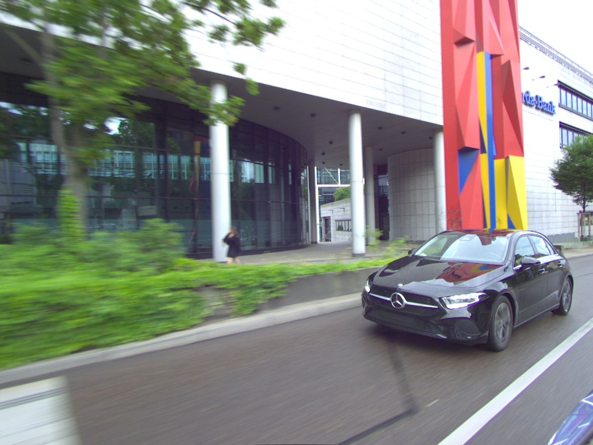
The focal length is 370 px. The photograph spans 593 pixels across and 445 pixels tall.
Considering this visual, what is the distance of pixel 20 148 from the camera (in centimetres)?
1303

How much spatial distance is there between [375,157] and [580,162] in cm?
1488

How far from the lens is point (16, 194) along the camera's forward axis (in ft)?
42.5

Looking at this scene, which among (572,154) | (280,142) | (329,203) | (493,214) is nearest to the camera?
(493,214)

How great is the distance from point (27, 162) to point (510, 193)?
62.7 feet

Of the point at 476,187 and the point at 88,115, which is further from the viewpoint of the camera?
the point at 476,187

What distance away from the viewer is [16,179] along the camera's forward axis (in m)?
13.0

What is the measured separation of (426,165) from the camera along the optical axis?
2911 centimetres

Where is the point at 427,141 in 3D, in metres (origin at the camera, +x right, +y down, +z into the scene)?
(9.74, -5.76, 27.07)

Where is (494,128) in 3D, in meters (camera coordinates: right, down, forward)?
(9.00, -4.11, 16.55)

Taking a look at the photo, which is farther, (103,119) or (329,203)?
(329,203)

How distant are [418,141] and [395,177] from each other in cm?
464

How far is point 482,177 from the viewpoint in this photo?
15.4 metres

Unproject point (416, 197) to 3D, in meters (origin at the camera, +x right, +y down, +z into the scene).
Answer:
(9.72, -1.98, 29.56)

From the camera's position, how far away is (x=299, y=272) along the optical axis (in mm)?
6448

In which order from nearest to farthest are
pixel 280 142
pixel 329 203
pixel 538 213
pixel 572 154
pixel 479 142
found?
pixel 479 142
pixel 280 142
pixel 572 154
pixel 538 213
pixel 329 203

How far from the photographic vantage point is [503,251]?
576 cm

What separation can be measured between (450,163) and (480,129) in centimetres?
155

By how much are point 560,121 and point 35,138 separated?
38.8 meters

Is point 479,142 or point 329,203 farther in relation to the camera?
point 329,203

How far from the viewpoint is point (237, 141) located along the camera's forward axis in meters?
19.0

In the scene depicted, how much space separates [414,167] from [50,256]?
2738 cm

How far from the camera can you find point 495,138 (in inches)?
640
